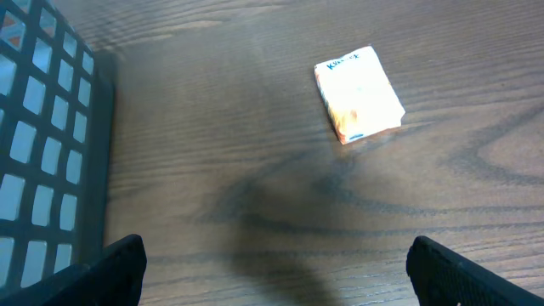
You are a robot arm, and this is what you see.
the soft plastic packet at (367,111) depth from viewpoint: 22.4 centimeters
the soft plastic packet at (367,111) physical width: 5.4 centimeters
